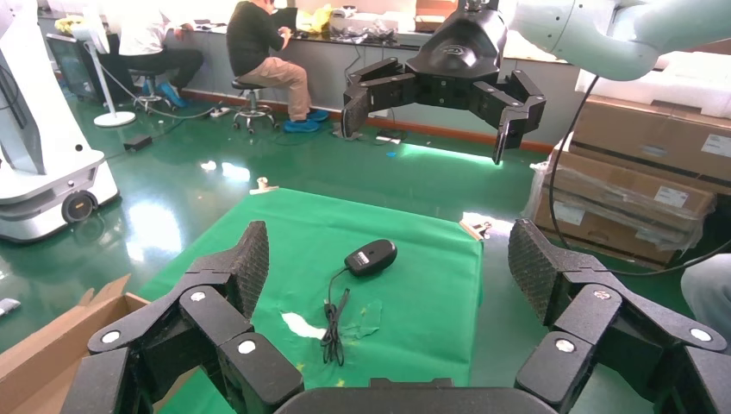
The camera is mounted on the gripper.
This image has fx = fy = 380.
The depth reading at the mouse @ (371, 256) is 73.7 cm.
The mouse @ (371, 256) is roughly 6.2 cm across.
